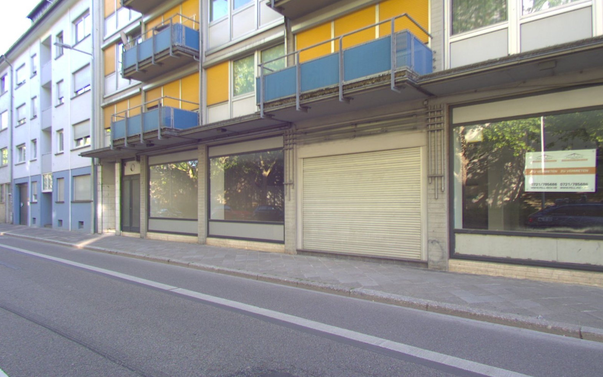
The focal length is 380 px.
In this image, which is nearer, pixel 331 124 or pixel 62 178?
pixel 331 124

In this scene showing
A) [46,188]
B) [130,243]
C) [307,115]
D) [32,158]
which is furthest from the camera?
[32,158]

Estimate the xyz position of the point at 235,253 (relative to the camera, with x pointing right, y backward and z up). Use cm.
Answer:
(-196, -1109, -187)

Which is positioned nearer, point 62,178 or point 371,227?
point 371,227

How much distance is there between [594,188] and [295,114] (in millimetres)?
6079

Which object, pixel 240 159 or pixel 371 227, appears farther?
pixel 240 159

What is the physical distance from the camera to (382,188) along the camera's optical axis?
354 inches

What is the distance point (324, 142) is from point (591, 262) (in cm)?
590

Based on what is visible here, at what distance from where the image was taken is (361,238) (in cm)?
926

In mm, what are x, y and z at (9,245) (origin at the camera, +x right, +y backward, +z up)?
(-12191, -15119, -2314)

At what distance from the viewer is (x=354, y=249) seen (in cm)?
940

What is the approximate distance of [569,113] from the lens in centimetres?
709

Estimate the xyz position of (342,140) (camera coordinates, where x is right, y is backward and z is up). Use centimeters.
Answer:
(102, -967, 117)

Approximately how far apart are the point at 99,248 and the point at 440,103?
38.8 ft

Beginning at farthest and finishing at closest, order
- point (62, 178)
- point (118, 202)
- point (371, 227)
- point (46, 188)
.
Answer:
1. point (46, 188)
2. point (62, 178)
3. point (118, 202)
4. point (371, 227)

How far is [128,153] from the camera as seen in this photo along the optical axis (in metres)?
16.0

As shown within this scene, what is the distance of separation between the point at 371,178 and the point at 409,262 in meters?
2.07

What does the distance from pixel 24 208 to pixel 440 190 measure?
2970cm

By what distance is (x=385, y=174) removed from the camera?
8.96m

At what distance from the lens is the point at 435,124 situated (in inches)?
322

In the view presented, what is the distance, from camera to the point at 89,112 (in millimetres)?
18774

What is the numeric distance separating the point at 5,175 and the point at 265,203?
2277 centimetres

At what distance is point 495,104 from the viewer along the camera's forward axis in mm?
7535
